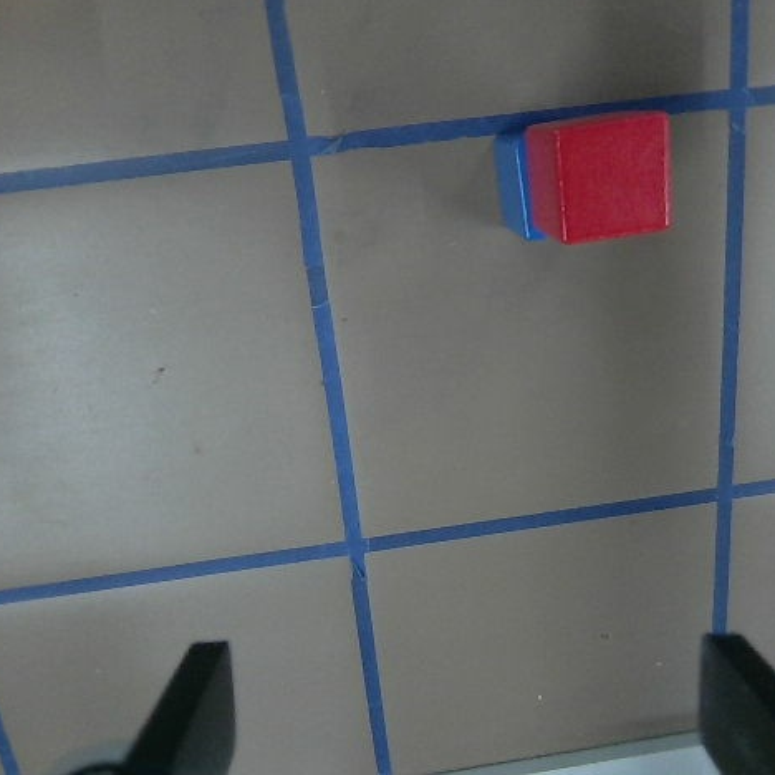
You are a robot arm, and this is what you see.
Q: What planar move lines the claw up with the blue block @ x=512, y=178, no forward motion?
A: 40 mm to the right, then 135 mm up
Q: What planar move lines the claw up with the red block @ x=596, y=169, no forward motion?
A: 68 mm to the right, then 129 mm up
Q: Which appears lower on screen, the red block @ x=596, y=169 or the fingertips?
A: the fingertips
